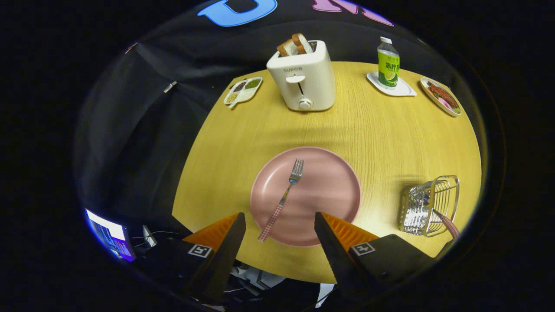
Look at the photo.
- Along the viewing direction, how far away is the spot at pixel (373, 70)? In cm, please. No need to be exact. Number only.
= 31
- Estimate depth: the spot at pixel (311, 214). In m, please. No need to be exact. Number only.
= 0.23
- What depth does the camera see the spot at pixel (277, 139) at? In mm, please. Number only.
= 328
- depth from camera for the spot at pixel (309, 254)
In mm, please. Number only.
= 205
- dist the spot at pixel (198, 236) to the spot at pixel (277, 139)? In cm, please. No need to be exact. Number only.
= 28
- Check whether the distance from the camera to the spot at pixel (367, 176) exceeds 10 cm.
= yes
